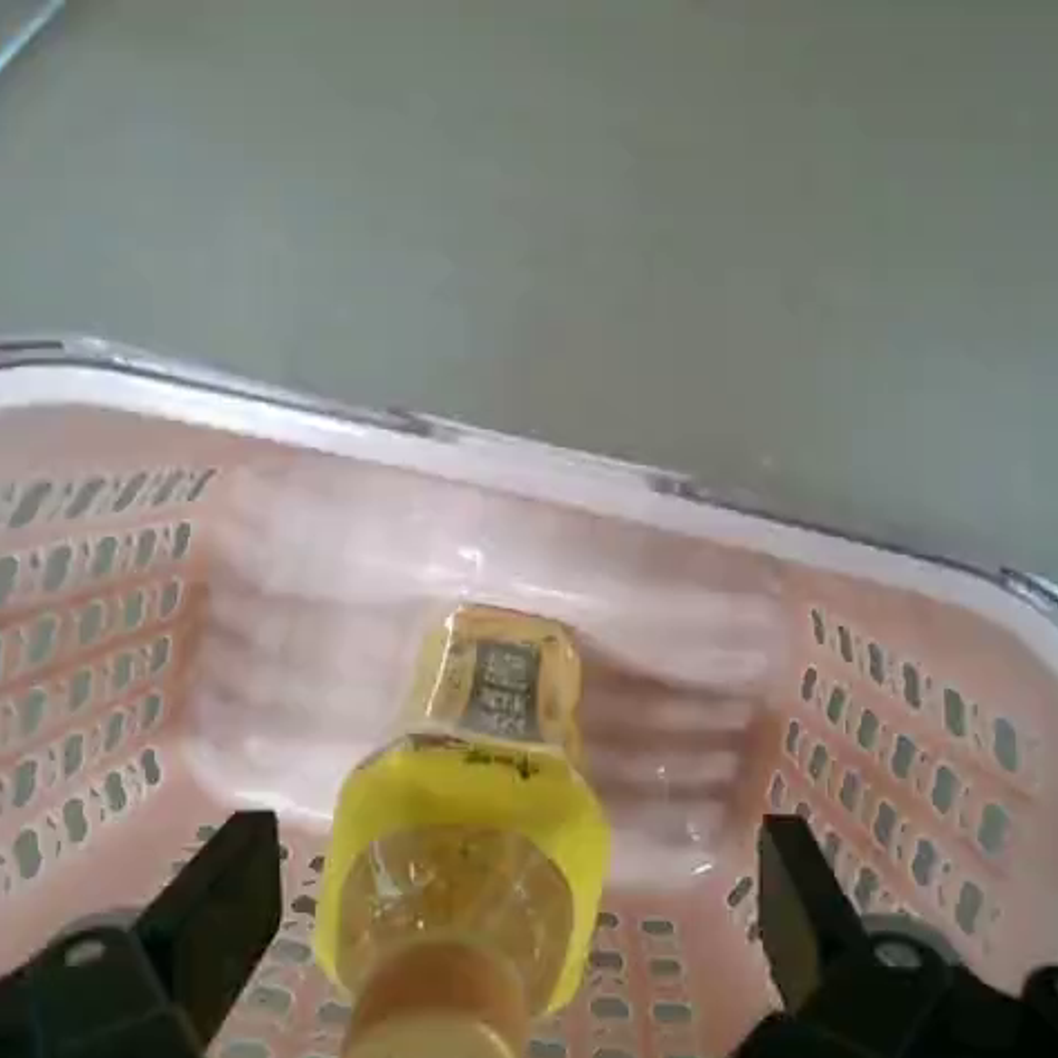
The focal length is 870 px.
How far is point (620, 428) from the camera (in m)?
0.344
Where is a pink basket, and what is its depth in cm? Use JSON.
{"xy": [922, 739], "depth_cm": 25.2}
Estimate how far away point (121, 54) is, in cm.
31.5
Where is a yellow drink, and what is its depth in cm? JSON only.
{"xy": [457, 860], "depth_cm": 16.5}
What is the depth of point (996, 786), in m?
0.219
